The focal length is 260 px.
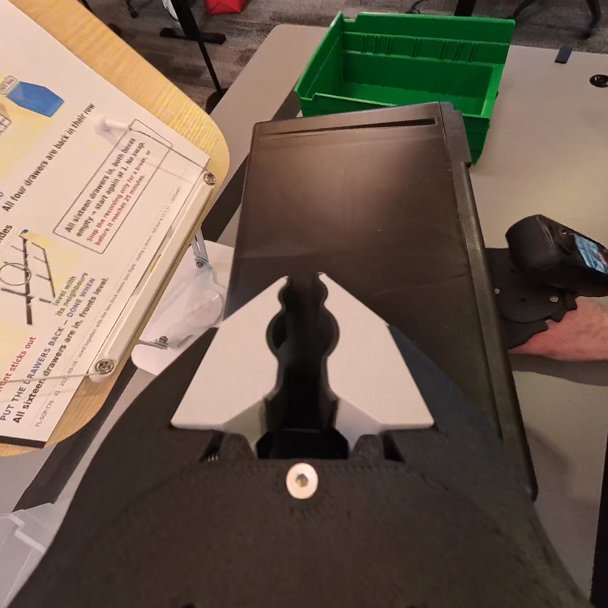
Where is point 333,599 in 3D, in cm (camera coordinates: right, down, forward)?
(0.4, 4.2, 3.7)

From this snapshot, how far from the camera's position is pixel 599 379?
0.999ft

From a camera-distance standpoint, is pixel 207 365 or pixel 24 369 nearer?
pixel 207 365

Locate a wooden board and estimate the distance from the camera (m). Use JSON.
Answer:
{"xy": [201, 130], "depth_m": 0.268}

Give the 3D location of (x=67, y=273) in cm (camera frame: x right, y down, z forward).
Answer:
(-18.4, -2.4, 19.9)

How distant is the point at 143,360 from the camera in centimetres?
38.0

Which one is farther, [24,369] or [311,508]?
[24,369]

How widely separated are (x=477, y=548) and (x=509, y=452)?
0.339 ft

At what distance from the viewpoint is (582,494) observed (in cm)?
27.2

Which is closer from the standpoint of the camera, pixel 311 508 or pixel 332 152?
pixel 311 508

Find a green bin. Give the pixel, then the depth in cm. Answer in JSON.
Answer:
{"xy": [404, 75], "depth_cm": 48.5}

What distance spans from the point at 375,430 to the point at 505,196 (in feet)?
1.626

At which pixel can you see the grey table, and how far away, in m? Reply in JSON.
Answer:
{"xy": [542, 184], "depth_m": 0.401}

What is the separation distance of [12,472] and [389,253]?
56.0 centimetres

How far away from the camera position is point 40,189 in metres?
0.193

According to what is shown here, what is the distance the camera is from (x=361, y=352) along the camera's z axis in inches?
3.29

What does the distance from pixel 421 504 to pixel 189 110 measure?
1.144ft

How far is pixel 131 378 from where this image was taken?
14.86 inches

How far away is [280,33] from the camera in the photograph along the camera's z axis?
0.625 metres

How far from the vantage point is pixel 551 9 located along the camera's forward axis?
5.089 feet
